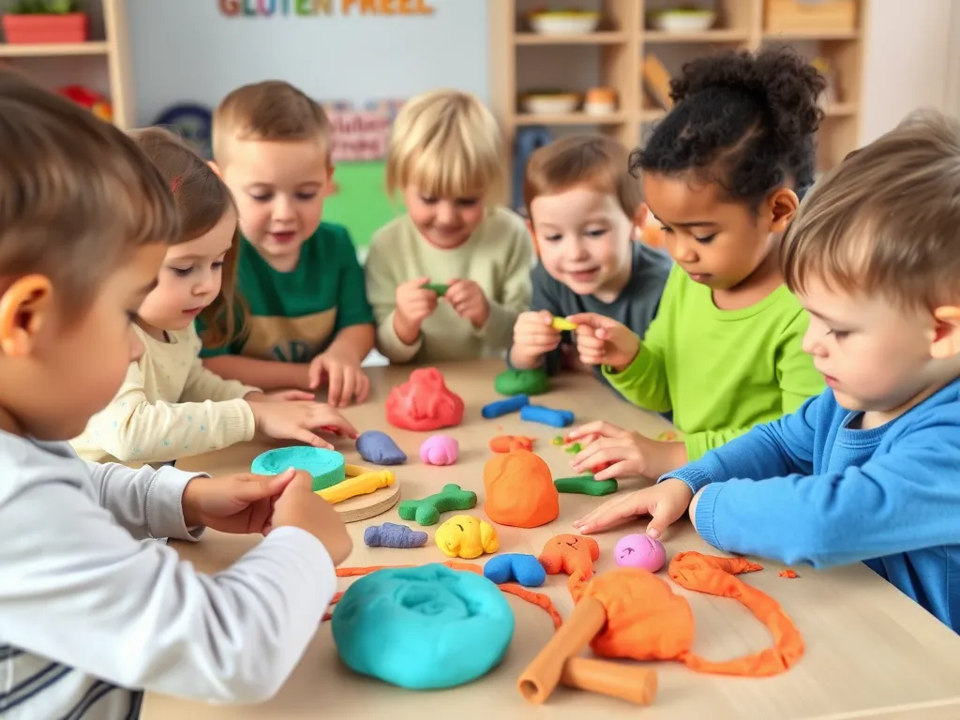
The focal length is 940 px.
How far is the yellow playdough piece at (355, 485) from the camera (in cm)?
102.1
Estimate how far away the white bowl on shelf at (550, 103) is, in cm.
327.9
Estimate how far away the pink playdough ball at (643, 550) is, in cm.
85.6
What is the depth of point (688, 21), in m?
3.264
